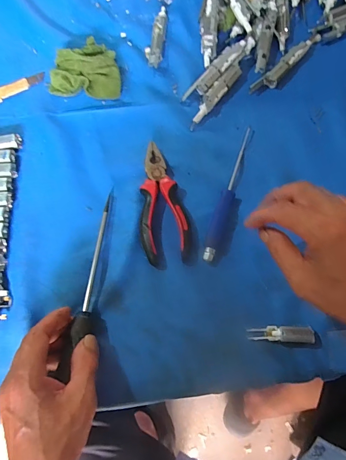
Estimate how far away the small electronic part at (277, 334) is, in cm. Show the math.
Opposite edges: (246, 332), (315, 336)
Physical size across the view ≈ 7.2 cm
Apparent size = √((315 - 246)² + (336 - 332)²) = 69 px
Focal length ≈ 340 px
Distance = focal length · physical size / apparent size = 340 · 7.2 / 69 = 35.5 cm
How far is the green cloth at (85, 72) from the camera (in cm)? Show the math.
Opposite edges: (49, 73), (120, 73)
Physical size across the view ≈ 9.9 cm
Apparent size = 120 - 49 = 71 px
Distance = focal length · physical size / apparent size = 340 · 9.9 / 71 = 47.4 cm
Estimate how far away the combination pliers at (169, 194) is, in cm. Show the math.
Opposite edges: (150, 142), (187, 262)
Physical size across the view ≈ 15.2 cm
Apparent size = √((187 - 150)² + (262 - 142)²) = 126 px
Distance = focal length · physical size / apparent size = 340 · 15.2 / 126 = 41.0 cm
